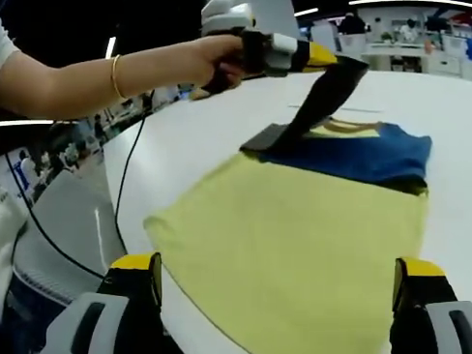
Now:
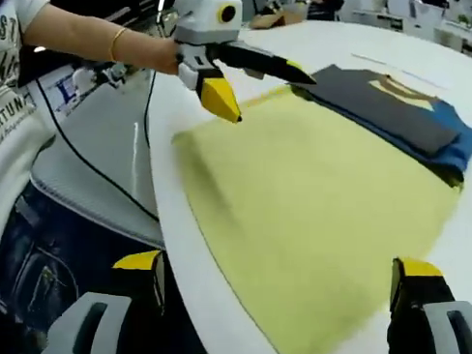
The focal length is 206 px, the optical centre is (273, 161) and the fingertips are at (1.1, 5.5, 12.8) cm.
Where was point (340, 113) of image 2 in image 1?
[293, 166]
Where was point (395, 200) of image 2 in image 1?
[366, 226]
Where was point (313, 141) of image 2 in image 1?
[276, 198]
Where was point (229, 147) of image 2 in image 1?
[200, 223]
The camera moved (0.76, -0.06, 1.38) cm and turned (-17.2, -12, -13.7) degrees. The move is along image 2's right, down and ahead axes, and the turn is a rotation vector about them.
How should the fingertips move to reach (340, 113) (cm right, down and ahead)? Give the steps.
Same point in image 1: (293, 166)
Lens distortion: small
Without the rotation = (293, 166) rotated by (17.2, 12, 13.7) degrees = (345, 112)
Disparity in x = 345 − 340 = 5 px, too small to triangulate
Depth ≈ 29.2 cm
Right of the camera ≈ 10.2 cm
Down from the camera ≈ -7.3 cm
Offset = (right, down, depth) − fingertips = (10.2, -7.3, 29.2) − (1.1, 5.5, 12.8) = (9.1, -12.8, 16.4) cm
Between the fingers? no
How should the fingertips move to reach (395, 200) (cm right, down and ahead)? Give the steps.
Same point in image 1: (366, 226)
Lens distortion: too large to triangulate
Depth ≈ 17.8 cm
Right of the camera ≈ 12.3 cm
Down from the camera ≈ 3.9 cm
Offset = (right, down, depth) − fingertips = (12.3, 3.9, 17.8) − (1.1, 5.5, 12.8) = (11.2, -1.6, 5.0) cm
Between the fingers? no
